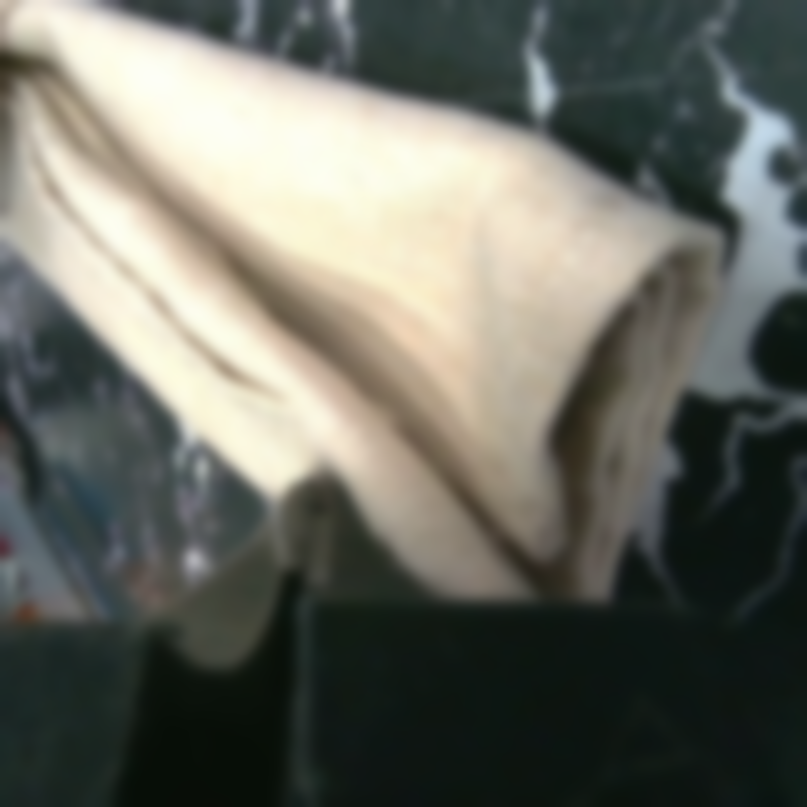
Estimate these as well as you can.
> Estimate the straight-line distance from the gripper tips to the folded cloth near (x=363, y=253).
approx. 0.052 metres
